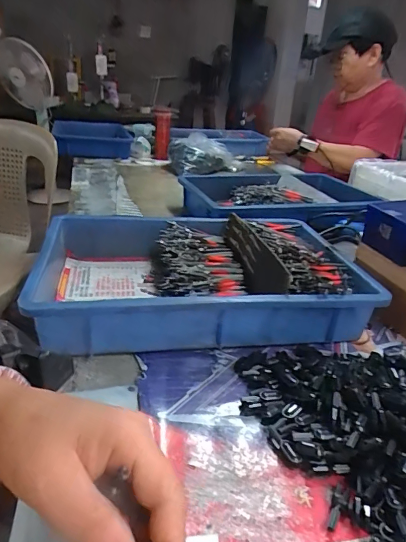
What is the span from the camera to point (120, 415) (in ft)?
0.672

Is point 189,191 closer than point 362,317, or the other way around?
point 362,317

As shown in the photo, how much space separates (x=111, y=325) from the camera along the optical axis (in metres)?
0.432

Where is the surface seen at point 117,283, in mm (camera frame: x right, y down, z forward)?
(-133, 20, 612)

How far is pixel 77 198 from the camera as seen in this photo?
1027 millimetres

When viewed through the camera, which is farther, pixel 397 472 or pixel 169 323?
pixel 169 323

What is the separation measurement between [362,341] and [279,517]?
0.931 feet

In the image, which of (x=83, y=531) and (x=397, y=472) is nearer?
(x=83, y=531)

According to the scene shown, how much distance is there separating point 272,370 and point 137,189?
89.6 cm

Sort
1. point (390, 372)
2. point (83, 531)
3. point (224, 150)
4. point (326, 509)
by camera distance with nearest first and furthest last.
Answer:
point (83, 531) → point (326, 509) → point (390, 372) → point (224, 150)

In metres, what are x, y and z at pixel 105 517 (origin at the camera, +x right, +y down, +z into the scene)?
(-0.044, 0.111, 0.178)

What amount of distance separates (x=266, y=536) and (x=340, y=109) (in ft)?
4.925

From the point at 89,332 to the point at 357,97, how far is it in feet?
4.095

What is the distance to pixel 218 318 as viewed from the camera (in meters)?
0.455

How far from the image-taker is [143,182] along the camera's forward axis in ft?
4.267

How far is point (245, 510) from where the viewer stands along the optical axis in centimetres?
30.8

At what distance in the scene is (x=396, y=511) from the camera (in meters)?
0.293

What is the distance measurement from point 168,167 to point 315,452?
121.8cm

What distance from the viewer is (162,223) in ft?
2.213

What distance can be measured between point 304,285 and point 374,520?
0.837 ft

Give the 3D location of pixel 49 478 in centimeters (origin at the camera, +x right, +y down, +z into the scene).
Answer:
(-7.1, 9.6, 18.2)

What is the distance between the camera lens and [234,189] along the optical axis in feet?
3.306

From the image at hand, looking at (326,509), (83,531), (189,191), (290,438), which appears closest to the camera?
(83,531)
